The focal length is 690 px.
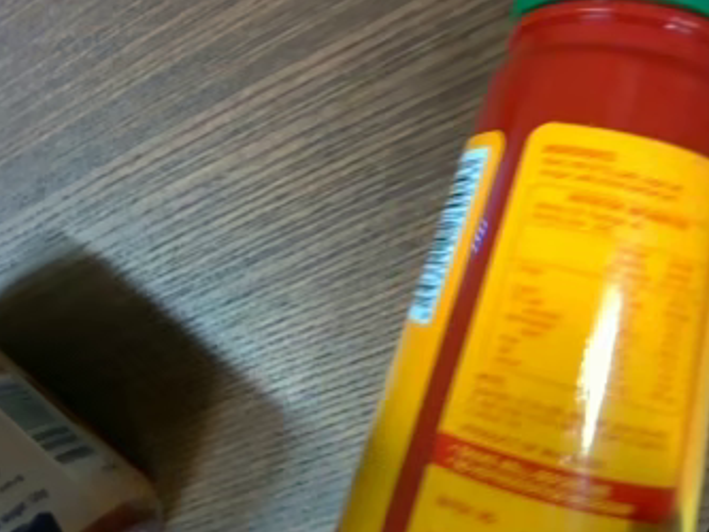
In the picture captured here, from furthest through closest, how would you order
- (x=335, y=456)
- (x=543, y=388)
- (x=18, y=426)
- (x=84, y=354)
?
(x=84, y=354) → (x=335, y=456) → (x=18, y=426) → (x=543, y=388)

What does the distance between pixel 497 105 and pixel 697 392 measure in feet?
0.18

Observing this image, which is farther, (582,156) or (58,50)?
(58,50)

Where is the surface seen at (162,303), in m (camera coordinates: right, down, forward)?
(-0.048, 0.010, 0.175)

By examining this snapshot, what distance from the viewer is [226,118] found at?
169mm

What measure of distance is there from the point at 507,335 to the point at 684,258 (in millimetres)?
29

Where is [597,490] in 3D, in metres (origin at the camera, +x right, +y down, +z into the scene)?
(0.034, 0.032, 0.094)

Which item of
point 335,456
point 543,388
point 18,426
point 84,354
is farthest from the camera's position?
point 84,354

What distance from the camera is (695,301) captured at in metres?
0.10

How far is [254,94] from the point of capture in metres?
0.17

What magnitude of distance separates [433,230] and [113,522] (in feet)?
0.30

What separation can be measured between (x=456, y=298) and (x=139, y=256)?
3.94 inches

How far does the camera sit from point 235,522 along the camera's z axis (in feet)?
0.56

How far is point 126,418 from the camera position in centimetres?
17.9

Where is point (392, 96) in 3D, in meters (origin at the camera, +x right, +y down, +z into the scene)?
(0.009, -0.038, 0.157)

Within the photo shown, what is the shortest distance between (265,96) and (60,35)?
60mm

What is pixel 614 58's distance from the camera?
0.343ft

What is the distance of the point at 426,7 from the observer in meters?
0.15

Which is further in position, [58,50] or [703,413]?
[58,50]

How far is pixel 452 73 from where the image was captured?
15.3 cm

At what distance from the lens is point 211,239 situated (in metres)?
0.17

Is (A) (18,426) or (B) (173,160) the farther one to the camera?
(B) (173,160)

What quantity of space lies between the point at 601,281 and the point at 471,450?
31 mm
